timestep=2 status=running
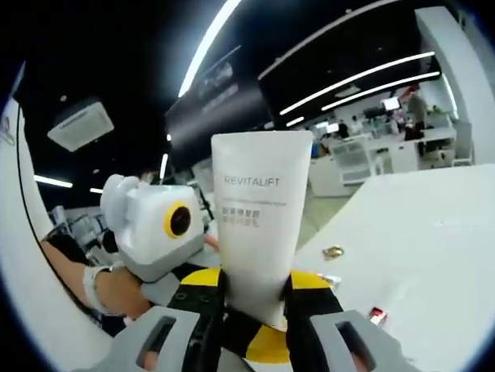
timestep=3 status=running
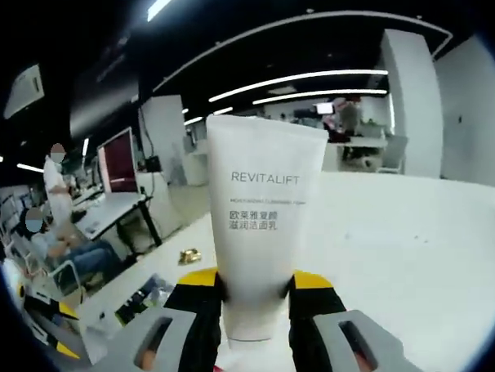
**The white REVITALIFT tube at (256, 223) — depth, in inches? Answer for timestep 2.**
3.0 inches.

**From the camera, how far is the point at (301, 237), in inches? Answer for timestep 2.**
80.7 inches.

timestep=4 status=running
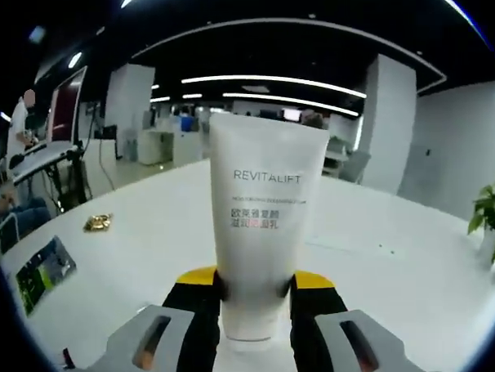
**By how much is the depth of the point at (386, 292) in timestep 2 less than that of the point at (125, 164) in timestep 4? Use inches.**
111.8 inches.

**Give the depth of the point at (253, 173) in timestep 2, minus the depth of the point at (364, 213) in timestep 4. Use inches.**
-14.0 inches.

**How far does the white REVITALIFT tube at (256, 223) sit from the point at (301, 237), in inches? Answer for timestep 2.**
85.7 inches.

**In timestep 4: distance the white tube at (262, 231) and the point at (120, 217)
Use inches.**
13.6 inches.

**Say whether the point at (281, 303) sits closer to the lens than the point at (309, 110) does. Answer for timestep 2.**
Yep.

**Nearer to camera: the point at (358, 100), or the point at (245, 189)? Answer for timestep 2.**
The point at (245, 189).

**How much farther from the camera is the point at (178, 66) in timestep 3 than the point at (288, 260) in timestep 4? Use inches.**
106.3 inches.

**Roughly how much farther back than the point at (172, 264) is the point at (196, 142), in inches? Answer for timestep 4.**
87.8 inches.

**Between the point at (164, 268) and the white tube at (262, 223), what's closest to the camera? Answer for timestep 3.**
The white tube at (262, 223).

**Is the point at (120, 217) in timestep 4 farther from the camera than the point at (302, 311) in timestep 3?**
Yep.

